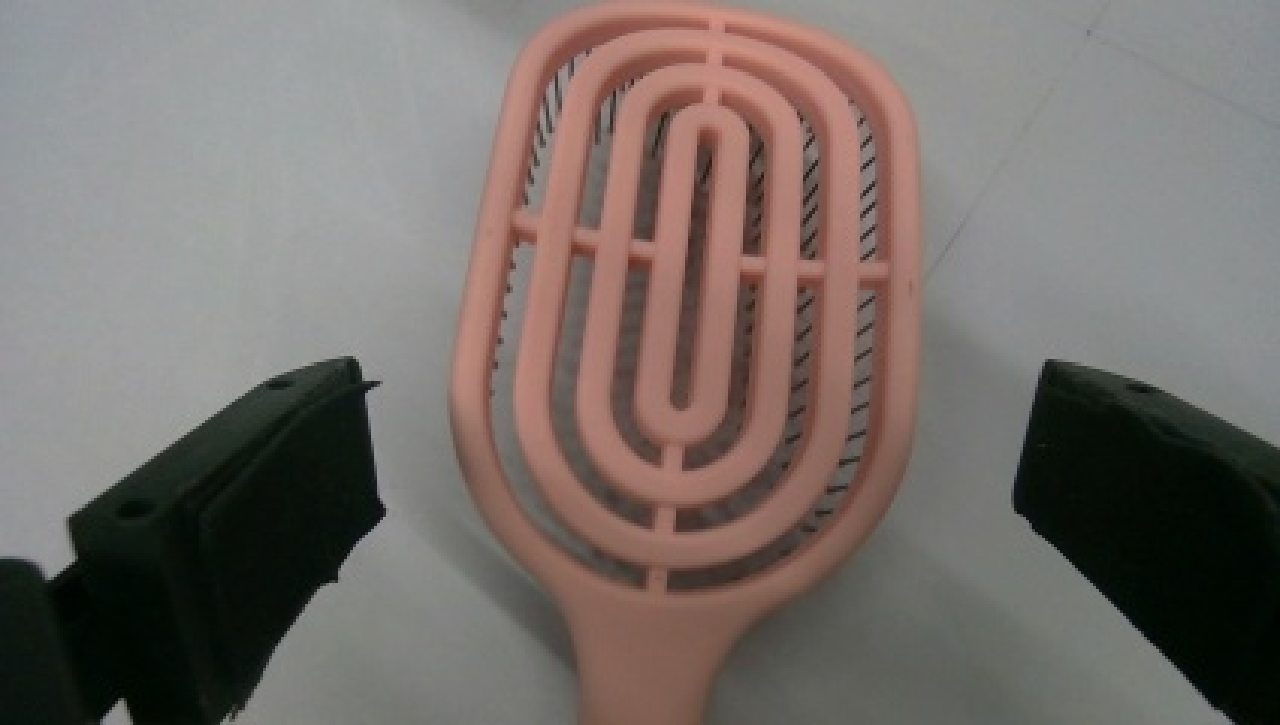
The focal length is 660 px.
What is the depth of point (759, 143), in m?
0.12
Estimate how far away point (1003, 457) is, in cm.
13.1
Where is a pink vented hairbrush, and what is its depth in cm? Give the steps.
Position in the image: (614, 273)
Edge pixels: (456, 353), (914, 378)
Span in pixels = sqrt((914 - 456)^2 + (378 - 353)^2) = 459 px
True span ≈ 7.2 cm
Depth = focal length * true span / span in pixels = 660 * 7.2 / 459 = 10.4 cm
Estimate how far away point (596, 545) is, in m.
0.10
